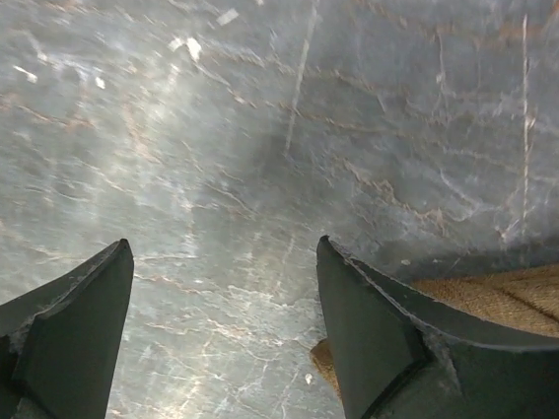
What distance separates the point at column 143, row 41 from the camera? (Unit: inches) Roughly is fine. Format: JSON
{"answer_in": 6}
I'm checking: the point at column 473, row 222 further than 3.7 inches from the camera? Format: JSON
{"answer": true}
Find the depth of the point at column 359, row 188. (Unit: inches) Roughly is fine. Format: JSON
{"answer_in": 7}
what is distance of the point at column 138, row 370 to the camera
(Unit: inches) Roughly is fine. Format: JSON
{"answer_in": 8}
How far does the point at column 165, row 168 lie from the point of view of this shot? (Unit: inches) Roughly is fine. Format: JSON
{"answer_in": 7}
How far is the point at column 473, row 222 away from the point at column 138, row 370? (Unit: inches) Roughly is fine. Format: JSON
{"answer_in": 7}
the depth at the point at column 349, row 378? (Unit: inches) Roughly is fine. Format: JSON
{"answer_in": 5}
